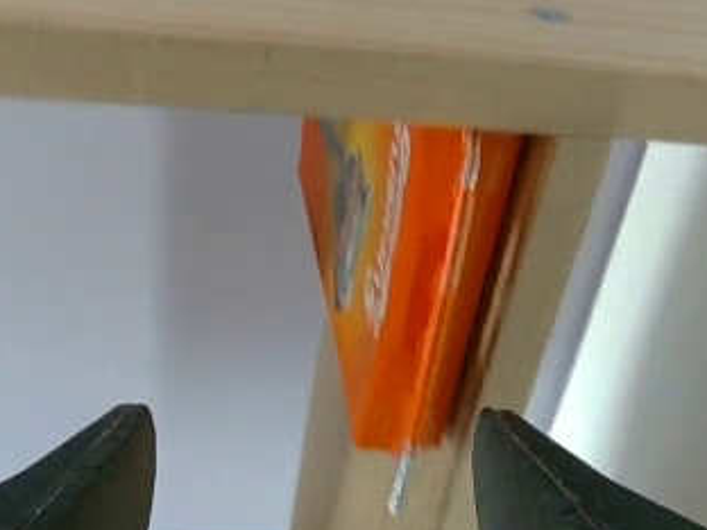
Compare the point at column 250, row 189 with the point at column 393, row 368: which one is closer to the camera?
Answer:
The point at column 393, row 368 is closest.
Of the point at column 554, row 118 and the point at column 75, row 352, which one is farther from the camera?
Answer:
The point at column 75, row 352, it's more distant.
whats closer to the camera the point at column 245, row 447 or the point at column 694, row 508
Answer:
I'd say the point at column 694, row 508.
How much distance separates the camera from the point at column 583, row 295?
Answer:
Its depth is about 610 mm.
